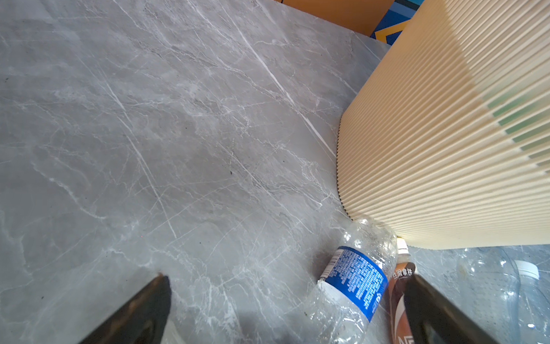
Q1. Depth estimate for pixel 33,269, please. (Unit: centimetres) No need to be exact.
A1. 22 centimetres

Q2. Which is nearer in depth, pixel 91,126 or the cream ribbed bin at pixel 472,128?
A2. the cream ribbed bin at pixel 472,128

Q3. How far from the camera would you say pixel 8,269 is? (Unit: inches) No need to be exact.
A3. 8 inches

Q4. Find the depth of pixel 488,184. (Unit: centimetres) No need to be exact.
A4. 16 centimetres

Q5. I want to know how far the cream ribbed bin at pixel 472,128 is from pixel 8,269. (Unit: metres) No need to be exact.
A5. 0.36 metres

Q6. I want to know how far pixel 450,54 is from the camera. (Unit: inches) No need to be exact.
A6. 6 inches

